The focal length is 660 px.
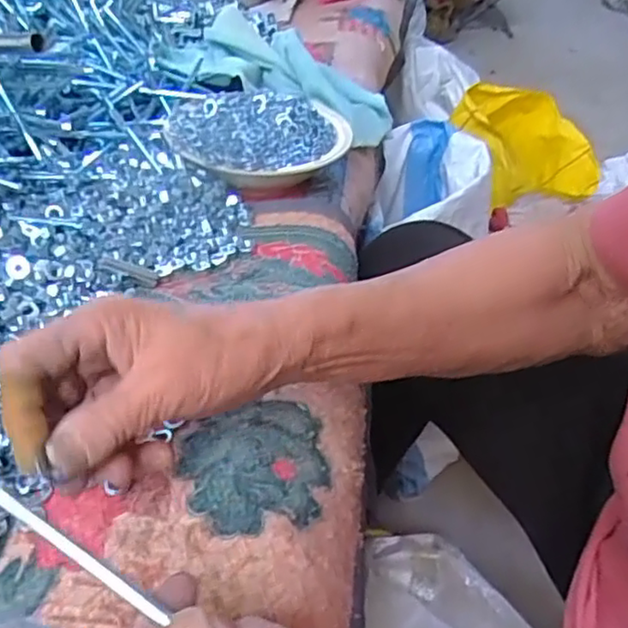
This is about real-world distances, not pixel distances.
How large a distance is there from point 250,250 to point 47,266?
148 mm

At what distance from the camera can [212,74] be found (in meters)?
0.69

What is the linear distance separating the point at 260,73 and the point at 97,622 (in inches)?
25.43

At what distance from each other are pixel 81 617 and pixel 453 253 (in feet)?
0.88

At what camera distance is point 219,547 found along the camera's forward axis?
1.026ft

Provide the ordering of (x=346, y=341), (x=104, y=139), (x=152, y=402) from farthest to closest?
(x=104, y=139)
(x=346, y=341)
(x=152, y=402)

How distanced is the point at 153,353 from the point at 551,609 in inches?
28.05

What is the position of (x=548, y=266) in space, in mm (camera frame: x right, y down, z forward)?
(135, -28, 379)

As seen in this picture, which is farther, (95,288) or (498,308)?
(95,288)

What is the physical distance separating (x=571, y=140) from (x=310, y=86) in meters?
0.64

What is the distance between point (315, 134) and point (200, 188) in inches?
4.96

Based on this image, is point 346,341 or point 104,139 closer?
point 346,341

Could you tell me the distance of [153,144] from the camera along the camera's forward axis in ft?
1.94

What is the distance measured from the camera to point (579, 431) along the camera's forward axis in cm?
50.4

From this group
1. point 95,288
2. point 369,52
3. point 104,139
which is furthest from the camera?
point 369,52

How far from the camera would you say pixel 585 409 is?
506 millimetres

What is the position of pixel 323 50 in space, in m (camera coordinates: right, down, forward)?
(0.014, -0.387, 0.967)

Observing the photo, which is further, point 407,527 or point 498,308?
point 407,527

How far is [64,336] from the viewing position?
27.9cm

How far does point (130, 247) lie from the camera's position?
1.616ft

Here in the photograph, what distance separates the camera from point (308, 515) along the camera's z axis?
0.34 metres

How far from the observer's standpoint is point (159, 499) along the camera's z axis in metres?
0.34

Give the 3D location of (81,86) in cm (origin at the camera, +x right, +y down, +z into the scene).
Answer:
(-21.9, -21.5, 62.2)
